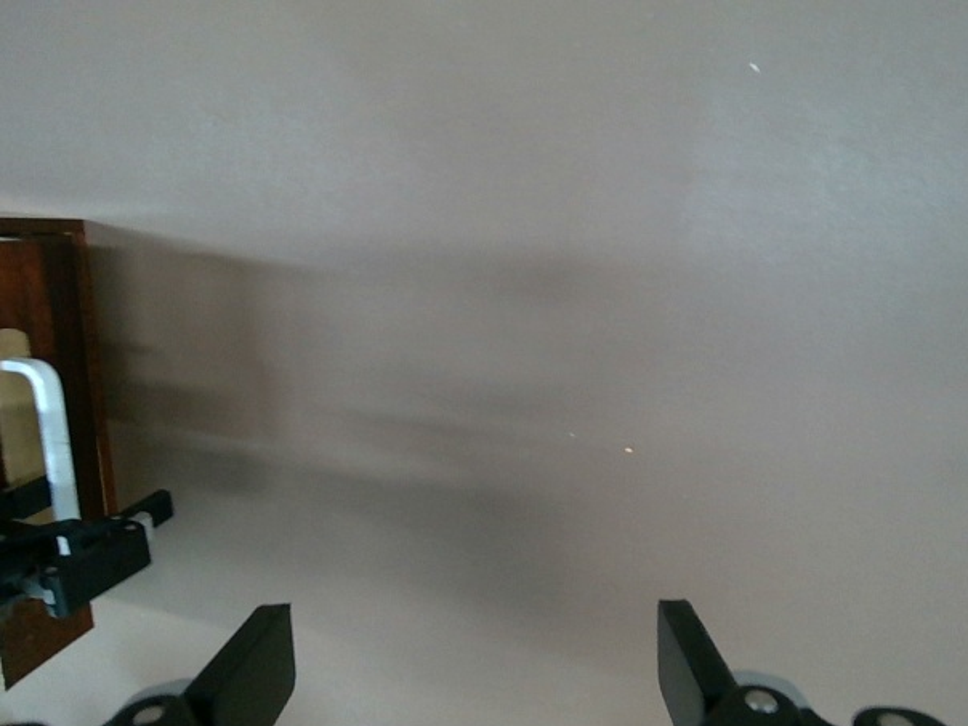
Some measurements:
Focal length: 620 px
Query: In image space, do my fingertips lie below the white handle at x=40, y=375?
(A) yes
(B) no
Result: A
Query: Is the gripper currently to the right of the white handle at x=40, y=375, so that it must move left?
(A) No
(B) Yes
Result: B
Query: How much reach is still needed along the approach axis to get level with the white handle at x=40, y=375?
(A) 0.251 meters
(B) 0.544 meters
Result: A
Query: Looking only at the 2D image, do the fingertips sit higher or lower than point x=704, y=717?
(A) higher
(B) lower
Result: A
